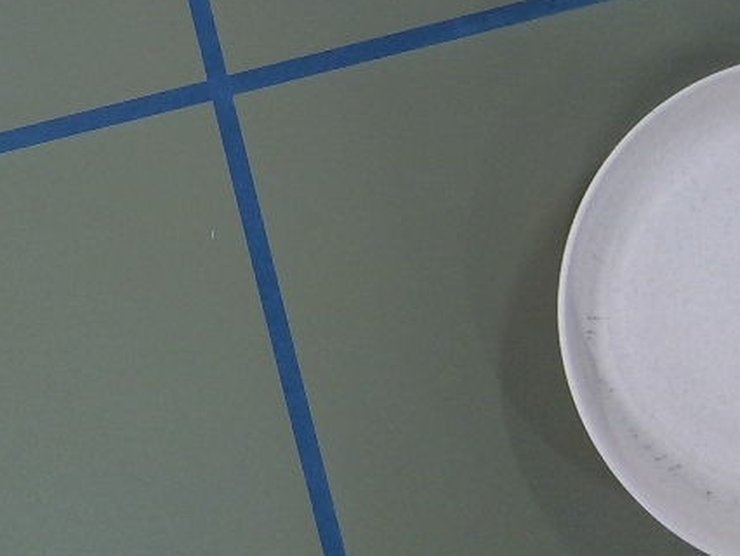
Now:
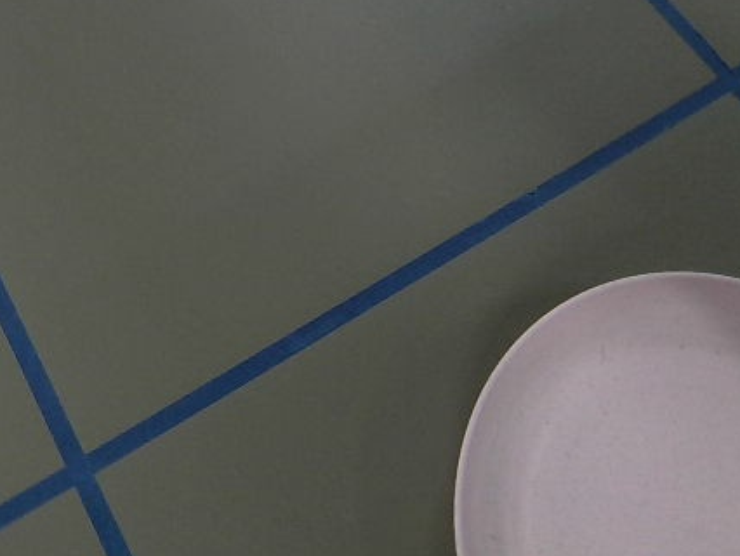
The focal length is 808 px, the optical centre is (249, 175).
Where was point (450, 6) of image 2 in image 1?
out of view
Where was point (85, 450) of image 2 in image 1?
[229, 72]
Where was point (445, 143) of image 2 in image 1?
out of view
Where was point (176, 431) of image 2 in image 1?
[320, 78]
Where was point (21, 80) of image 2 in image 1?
out of view
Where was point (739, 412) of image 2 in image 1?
out of view
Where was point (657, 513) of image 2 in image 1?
out of view
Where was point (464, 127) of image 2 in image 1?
out of view
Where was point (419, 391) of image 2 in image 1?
[567, 109]
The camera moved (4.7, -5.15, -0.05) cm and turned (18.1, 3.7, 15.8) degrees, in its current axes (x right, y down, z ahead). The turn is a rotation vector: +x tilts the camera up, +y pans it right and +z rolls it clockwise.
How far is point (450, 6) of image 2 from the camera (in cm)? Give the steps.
In image 1: out of view, so can't triangulate
Depth by eye ≈ 46.9 cm
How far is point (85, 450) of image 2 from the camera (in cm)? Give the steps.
In image 1: (229, 72)
Lens distortion: small
Corrected for the turn = (229, 72) rotated by (-18.1, -3.7, -15.8) degrees = (184, 343)
Shift in y = 343 - 450 = -107 px
Pixels from centre = 343 - 175 = 168 px
Depth = (focal length × move down - pixels from centre × move ahead) / shift = (808 × (-5.15) - 168 × (-0.05)) / (-107) = (-4161.2 - (-8.4)) / (-107) = -4152.8 / (-107) = 38.8 cm
